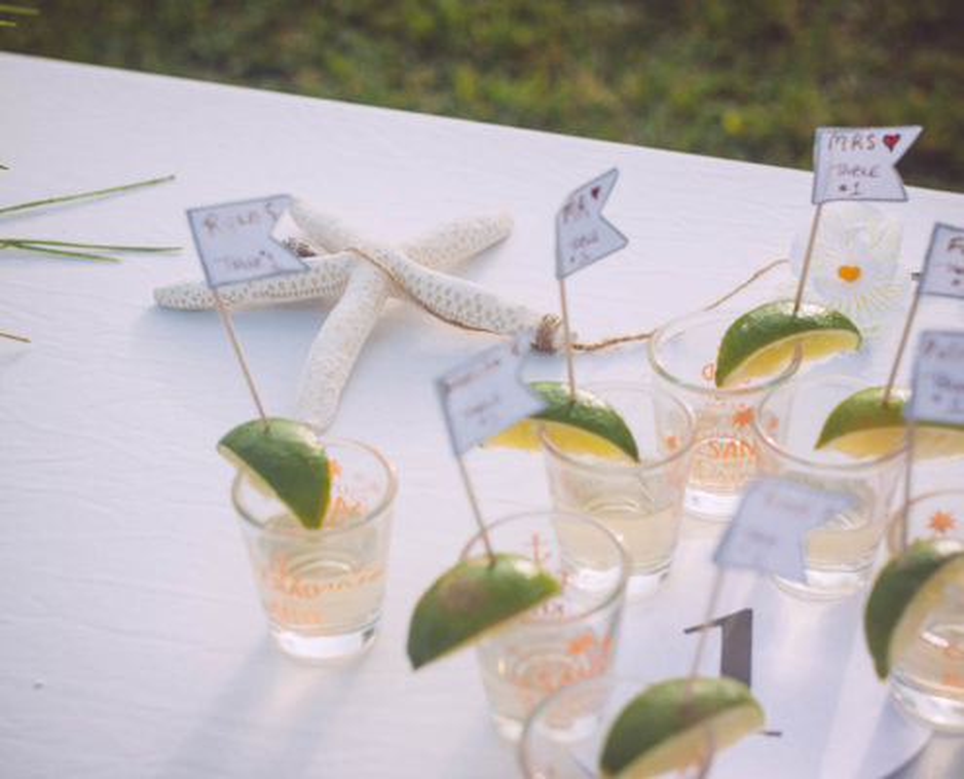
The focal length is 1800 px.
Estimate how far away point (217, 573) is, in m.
0.616
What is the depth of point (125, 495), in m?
0.651
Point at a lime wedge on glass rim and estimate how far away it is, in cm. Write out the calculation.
Pixel: (476, 602)
Opposite edges: (407, 643), (540, 567)
Span in pixels = sqrt((540 - 407)**2 + (643 - 567)**2) = 153 px
True span ~ 4.4 cm
Depth = focal length * true span / span in pixels = 1800 * 4.4 / 153 = 51.8 cm
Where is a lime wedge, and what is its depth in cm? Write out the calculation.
Pixel: (781, 339)
Opposite edges: (717, 357), (852, 322)
Span in pixels = sqrt((852 - 717)**2 + (357 - 322)**2) = 139 px
True span ~ 4.9 cm
Depth = focal length * true span / span in pixels = 1800 * 4.9 / 139 = 63.5 cm
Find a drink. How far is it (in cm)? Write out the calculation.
Pixel: (324, 557)
Opposite edges: (304, 659), (345, 441)
Span in pixels = sqrt((345 - 304)**2 + (659 - 441)**2) = 222 px
True span ~ 7.0 cm
Depth = focal length * true span / span in pixels = 1800 * 7.0 / 222 = 56.8 cm
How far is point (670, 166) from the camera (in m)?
0.852
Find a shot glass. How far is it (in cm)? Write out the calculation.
Pixel: (557, 620)
Opposite edges: (513, 739), (583, 517)
Span in pixels = sqrt((583 - 513)**2 + (739 - 517)**2) = 233 px
True span ~ 6.9 cm
Depth = focal length * true span / span in pixels = 1800 * 6.9 / 233 = 53.3 cm
